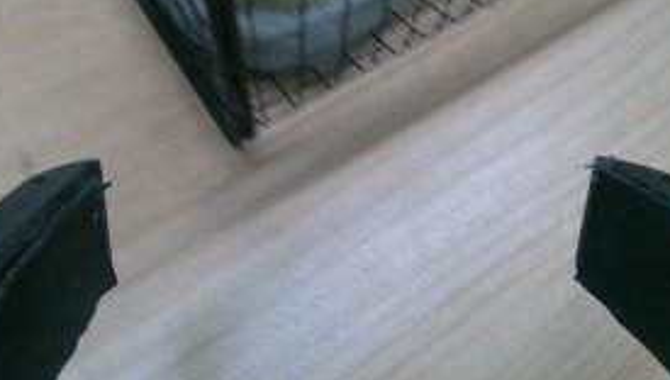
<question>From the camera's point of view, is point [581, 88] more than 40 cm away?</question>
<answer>no</answer>
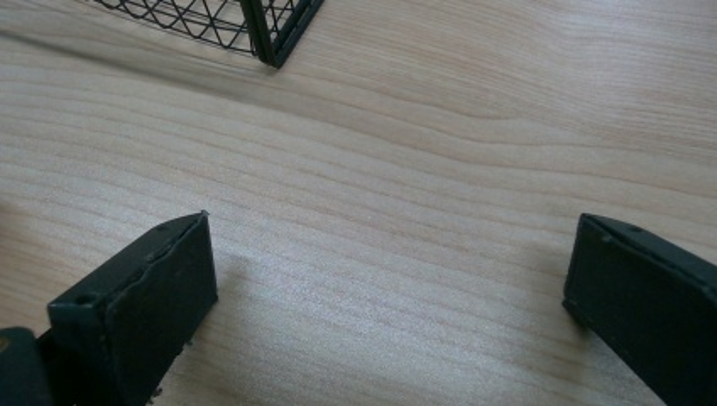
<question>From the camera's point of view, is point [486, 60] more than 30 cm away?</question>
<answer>no</answer>
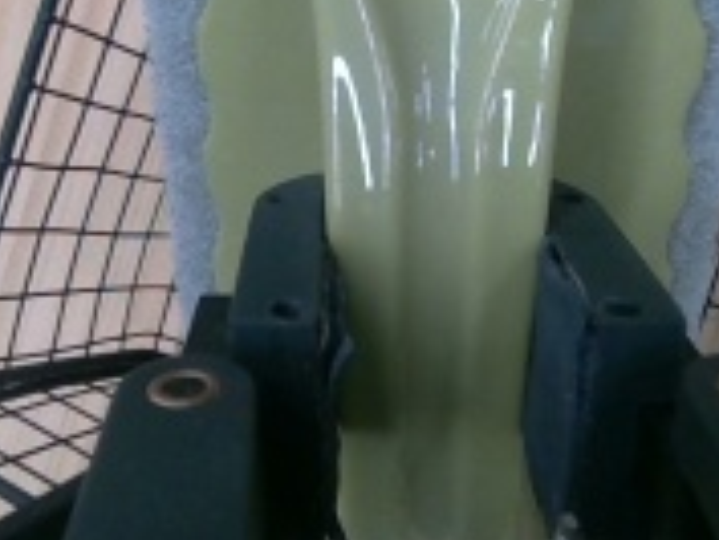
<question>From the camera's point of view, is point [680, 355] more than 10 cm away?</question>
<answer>no</answer>
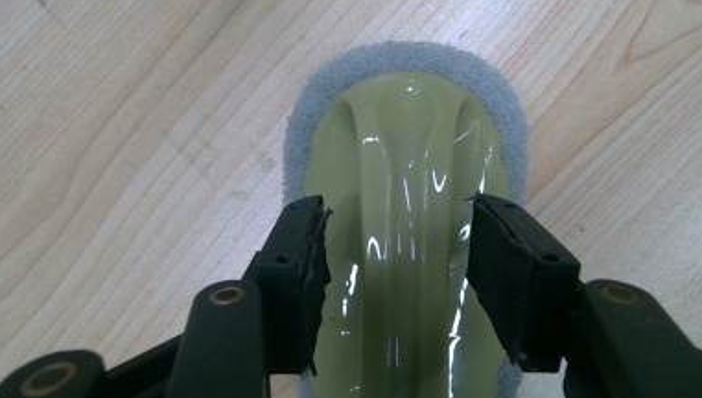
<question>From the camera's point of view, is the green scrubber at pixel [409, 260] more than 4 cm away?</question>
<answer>yes</answer>
